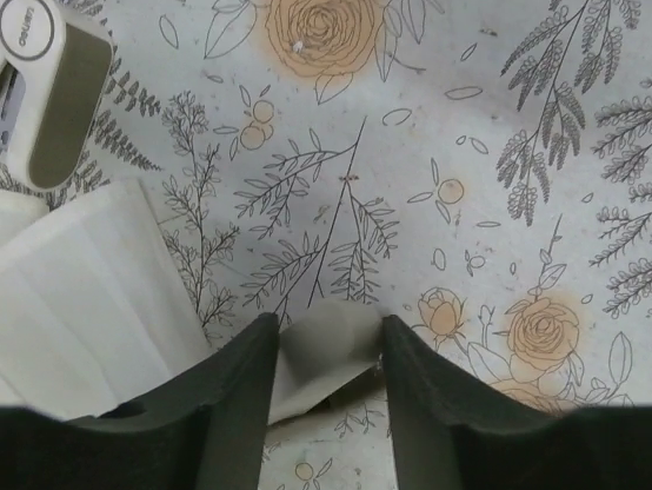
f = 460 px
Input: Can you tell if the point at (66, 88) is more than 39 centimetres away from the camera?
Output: no
